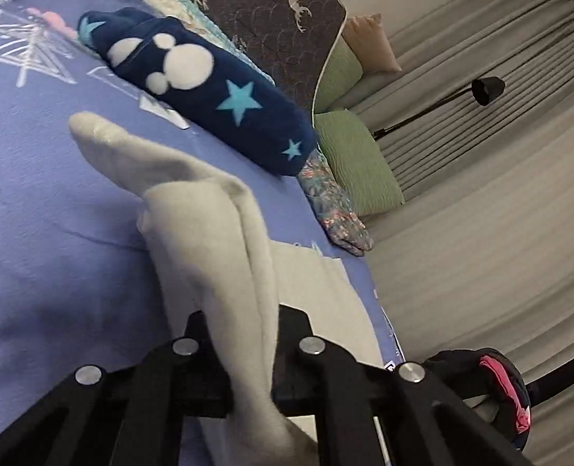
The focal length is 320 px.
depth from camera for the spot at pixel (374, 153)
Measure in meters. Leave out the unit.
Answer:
1.392
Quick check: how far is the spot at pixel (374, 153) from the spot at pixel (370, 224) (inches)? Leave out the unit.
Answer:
13.4
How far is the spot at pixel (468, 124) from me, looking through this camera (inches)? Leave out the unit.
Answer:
50.9
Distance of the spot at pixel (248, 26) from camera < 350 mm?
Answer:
no
